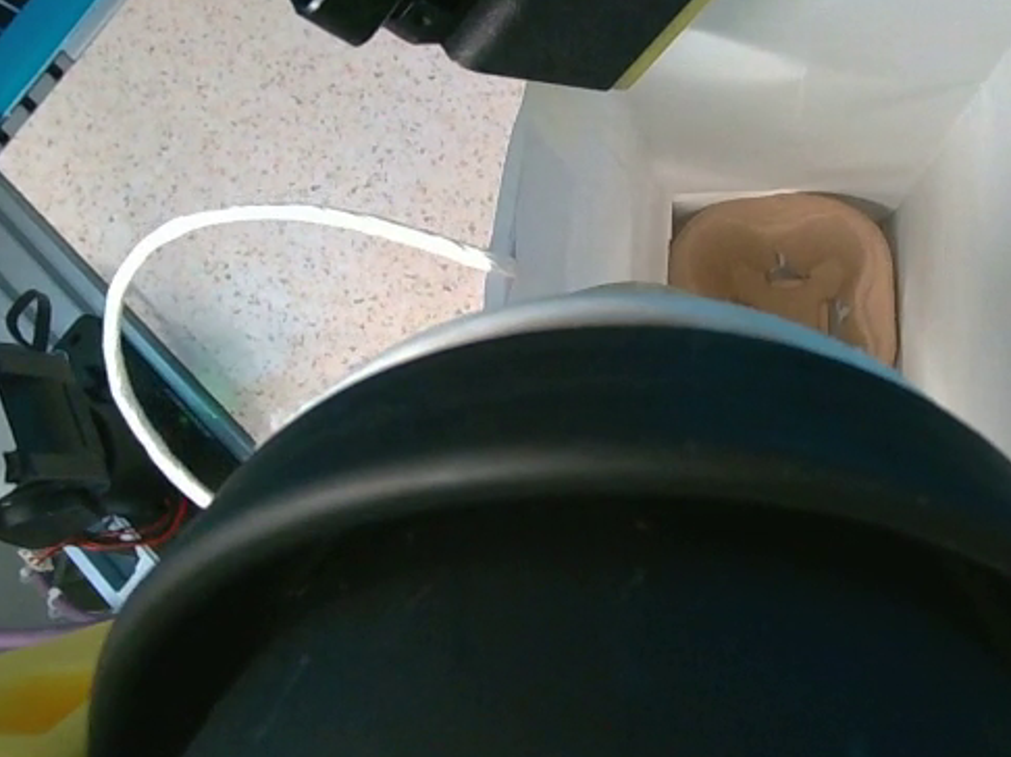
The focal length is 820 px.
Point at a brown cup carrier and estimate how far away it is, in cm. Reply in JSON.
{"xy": [743, 242], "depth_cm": 37.0}
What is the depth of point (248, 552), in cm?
6.0
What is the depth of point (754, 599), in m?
0.06
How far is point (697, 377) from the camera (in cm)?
6.5
